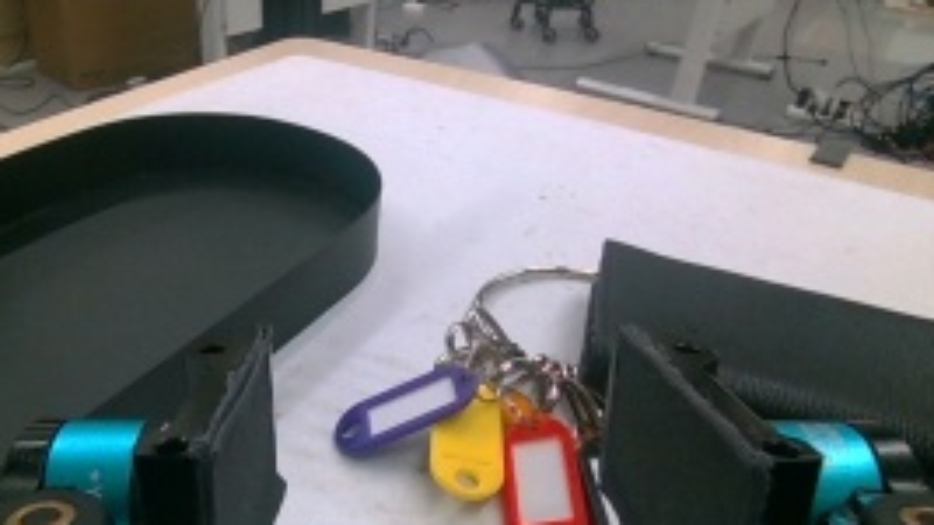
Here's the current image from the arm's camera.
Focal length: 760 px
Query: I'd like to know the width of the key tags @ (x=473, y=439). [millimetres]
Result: It measures about 21 mm.
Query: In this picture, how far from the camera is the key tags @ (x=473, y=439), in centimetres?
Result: 22.2 cm, roughly.
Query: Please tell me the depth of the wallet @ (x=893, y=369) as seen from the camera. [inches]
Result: It's about 9.6 in away.
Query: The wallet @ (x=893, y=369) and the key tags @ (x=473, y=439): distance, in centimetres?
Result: ~14.3 cm
